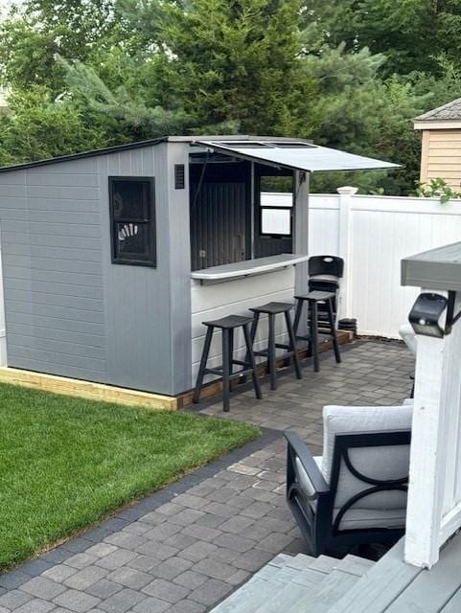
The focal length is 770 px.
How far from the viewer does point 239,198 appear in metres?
8.95

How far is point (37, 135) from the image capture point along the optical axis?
14.0 meters

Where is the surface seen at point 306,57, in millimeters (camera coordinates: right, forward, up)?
(1388, 14125, 4561)

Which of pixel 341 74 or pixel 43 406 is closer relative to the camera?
pixel 43 406

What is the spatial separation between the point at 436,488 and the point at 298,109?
10.5 metres

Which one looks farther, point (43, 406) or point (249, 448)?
point (43, 406)

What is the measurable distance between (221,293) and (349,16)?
13.3 meters

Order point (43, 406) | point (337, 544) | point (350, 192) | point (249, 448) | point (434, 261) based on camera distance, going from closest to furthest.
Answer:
1. point (434, 261)
2. point (337, 544)
3. point (249, 448)
4. point (43, 406)
5. point (350, 192)

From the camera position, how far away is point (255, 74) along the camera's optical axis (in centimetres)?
1231

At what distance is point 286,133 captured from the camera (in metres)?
12.2

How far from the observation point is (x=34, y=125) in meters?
13.7

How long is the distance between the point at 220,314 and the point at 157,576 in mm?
3505

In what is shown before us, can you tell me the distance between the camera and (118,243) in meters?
6.90

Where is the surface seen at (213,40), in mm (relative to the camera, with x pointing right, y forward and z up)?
(-272, 12133, 4189)

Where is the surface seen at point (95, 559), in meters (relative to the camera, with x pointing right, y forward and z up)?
(-0.74, 4.19, -1.38)

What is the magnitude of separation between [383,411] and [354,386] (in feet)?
12.3

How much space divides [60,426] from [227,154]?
2698mm

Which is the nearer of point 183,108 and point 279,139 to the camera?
point 279,139

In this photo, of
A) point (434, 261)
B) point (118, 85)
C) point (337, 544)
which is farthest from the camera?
point (118, 85)

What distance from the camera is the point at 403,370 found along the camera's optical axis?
8.05m

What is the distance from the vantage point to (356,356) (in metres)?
8.61

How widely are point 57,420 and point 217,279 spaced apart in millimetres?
1889

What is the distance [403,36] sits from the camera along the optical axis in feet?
64.4
